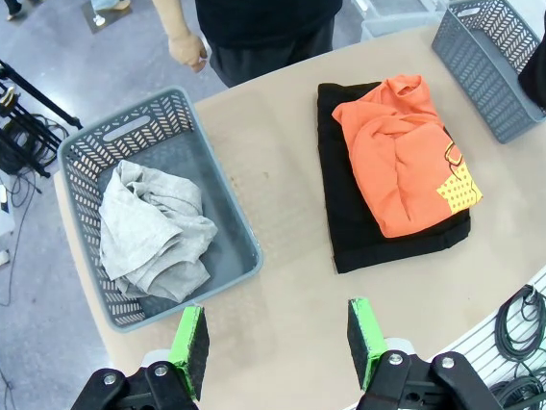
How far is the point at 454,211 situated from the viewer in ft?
1.616

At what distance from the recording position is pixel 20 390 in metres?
1.214

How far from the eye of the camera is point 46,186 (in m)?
1.493

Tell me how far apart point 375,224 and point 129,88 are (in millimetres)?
1568

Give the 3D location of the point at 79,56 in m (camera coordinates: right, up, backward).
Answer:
(-1.151, 0.885, -1.715)

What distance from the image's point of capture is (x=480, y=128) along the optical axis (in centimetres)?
62.2

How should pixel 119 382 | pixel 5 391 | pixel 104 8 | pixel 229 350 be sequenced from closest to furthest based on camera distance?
pixel 119 382
pixel 229 350
pixel 5 391
pixel 104 8

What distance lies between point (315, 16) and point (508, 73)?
494mm

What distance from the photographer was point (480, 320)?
0.523 metres

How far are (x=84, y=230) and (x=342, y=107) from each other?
44.9 cm

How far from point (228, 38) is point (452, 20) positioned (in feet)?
1.640

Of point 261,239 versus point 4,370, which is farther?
point 4,370

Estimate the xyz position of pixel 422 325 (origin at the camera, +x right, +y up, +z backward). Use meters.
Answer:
(0.251, -0.202, -0.523)

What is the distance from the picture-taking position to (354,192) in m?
0.556

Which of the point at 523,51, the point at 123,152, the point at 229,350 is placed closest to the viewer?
the point at 229,350

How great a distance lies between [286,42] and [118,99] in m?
1.187

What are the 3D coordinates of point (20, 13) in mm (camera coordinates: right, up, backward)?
(-1933, 1467, -1862)

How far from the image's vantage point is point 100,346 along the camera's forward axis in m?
1.301

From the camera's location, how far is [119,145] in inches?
21.51

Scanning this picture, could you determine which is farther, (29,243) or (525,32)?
(29,243)

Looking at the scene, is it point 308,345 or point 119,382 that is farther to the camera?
point 308,345

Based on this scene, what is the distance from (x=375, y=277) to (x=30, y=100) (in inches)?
82.19

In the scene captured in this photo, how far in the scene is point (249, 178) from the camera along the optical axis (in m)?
0.585
